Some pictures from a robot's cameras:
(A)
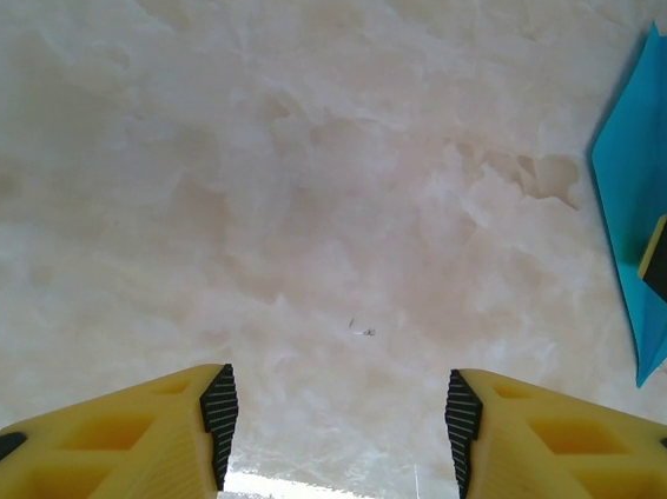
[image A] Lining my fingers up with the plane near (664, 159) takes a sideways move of nineteen centimetres to the right.
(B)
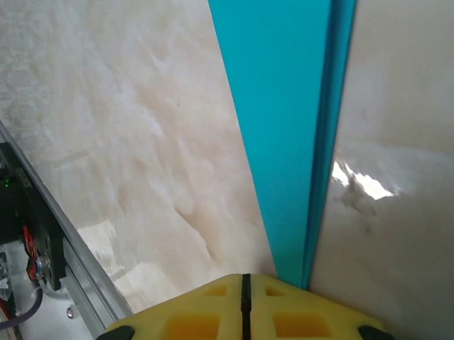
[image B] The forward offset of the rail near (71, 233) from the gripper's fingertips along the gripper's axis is thirteen centimetres.
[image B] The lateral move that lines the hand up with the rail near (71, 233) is thirteen centimetres to the left.
